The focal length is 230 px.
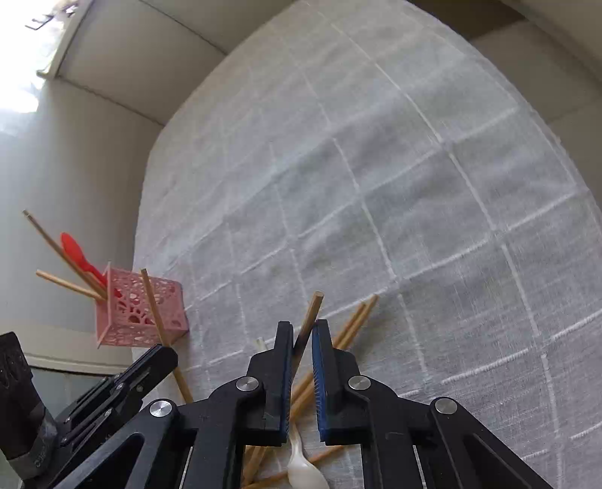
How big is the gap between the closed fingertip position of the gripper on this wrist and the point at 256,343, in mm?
125

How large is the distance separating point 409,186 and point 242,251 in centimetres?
17.5

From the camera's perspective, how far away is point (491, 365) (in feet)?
0.403

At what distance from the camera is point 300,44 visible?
314 millimetres

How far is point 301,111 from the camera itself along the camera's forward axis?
274mm

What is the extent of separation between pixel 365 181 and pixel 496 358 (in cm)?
16.3

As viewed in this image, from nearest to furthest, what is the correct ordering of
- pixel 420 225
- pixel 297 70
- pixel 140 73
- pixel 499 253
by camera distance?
1. pixel 499 253
2. pixel 420 225
3. pixel 297 70
4. pixel 140 73

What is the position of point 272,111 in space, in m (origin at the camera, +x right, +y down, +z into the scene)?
(-0.036, -0.180, 0.307)

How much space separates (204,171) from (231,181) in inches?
3.27

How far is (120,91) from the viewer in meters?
0.673

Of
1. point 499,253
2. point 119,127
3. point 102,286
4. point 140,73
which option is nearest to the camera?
point 499,253

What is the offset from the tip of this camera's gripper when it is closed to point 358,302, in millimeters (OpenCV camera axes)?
(40, 0, 59)

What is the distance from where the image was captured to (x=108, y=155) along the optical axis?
0.664 m

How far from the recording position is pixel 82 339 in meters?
0.370

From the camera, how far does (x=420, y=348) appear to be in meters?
0.154

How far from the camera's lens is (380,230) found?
189 mm

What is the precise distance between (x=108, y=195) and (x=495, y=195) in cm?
87.8

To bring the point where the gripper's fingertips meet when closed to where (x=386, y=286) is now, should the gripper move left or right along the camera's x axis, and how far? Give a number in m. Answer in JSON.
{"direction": "right", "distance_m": 0.058}

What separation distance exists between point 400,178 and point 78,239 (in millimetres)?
744

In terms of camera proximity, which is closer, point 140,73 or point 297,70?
point 297,70

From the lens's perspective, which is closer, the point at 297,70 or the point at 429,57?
the point at 429,57

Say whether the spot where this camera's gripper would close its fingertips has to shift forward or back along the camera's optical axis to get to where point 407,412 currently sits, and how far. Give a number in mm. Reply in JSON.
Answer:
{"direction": "back", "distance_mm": 66}

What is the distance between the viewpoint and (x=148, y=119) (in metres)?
0.833

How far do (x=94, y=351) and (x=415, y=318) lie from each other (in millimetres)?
554

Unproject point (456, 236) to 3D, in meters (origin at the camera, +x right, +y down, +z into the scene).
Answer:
(0.103, -0.010, 0.155)

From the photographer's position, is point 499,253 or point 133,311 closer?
point 499,253

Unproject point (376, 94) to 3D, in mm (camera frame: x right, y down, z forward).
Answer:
(72, -152, 217)
